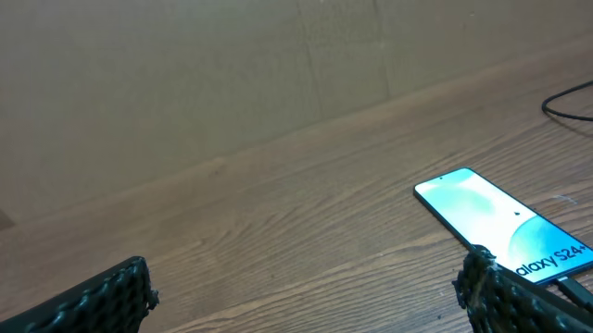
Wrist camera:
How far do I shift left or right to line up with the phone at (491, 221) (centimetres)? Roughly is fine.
right by 19 cm
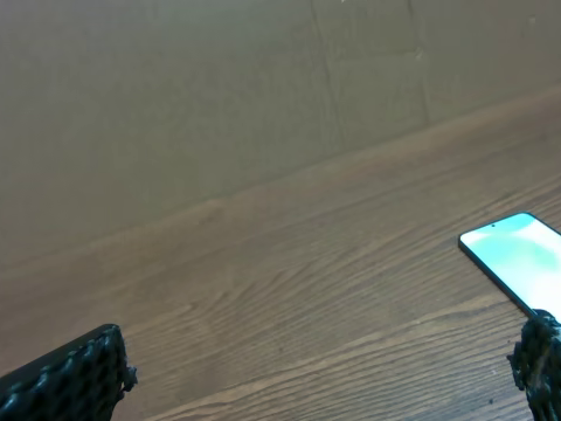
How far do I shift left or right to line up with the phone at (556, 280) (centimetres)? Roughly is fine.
right by 19 cm
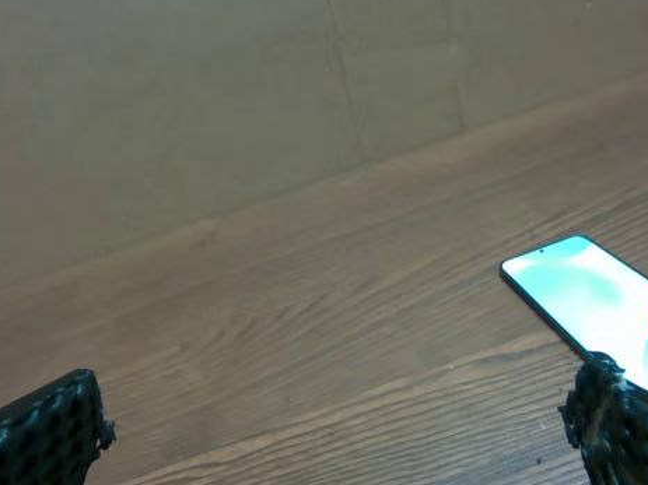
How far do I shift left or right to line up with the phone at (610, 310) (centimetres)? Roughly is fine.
right by 19 cm
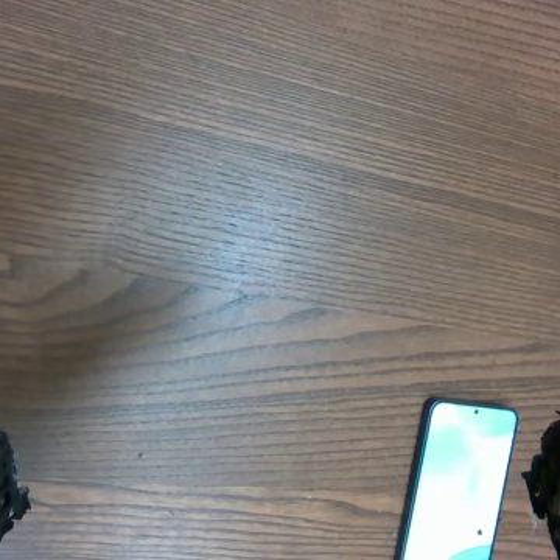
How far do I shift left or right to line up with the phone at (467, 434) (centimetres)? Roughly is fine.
right by 14 cm
